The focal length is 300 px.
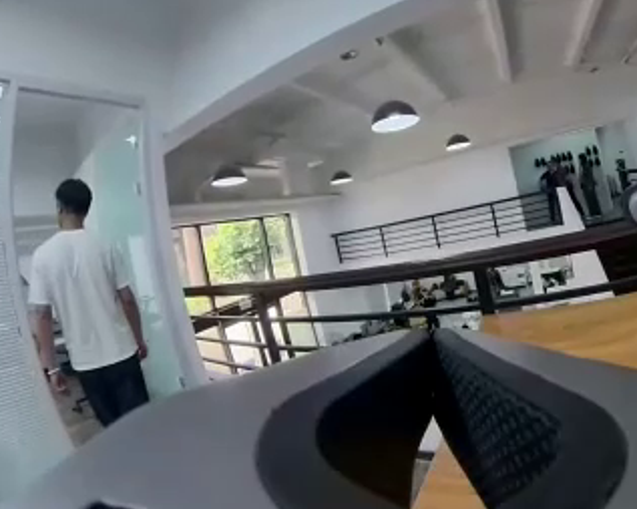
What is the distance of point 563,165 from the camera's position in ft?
15.897

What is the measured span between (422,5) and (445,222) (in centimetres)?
591.4

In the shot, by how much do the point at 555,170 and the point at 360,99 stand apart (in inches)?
174.60

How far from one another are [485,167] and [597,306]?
19.179 feet

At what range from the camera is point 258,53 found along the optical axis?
142.4cm

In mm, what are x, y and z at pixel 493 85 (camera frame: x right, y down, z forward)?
(3311, -3329, 4652)

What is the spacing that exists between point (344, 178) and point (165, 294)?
474.1 centimetres

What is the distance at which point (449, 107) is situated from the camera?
5317 millimetres

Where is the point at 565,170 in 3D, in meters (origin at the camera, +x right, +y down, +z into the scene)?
(5.129, -1.619, 4.767)

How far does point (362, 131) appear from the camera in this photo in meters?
6.102

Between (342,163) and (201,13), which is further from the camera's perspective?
(342,163)

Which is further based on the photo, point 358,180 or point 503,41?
point 358,180

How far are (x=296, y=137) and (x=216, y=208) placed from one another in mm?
1965

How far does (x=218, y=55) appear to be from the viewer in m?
1.633

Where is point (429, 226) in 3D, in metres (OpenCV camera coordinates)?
(2.440, -0.583, 6.523)

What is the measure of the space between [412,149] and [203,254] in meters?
4.567

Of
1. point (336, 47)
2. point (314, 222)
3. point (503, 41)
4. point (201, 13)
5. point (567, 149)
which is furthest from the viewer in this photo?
point (314, 222)

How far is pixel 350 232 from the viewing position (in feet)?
24.851

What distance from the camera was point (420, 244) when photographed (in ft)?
22.104

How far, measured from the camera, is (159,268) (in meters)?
1.995

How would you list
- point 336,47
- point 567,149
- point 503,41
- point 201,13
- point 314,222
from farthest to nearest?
1. point 314,222
2. point 567,149
3. point 503,41
4. point 201,13
5. point 336,47

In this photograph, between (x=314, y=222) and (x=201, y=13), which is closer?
(x=201, y=13)

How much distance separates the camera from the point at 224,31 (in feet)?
5.208
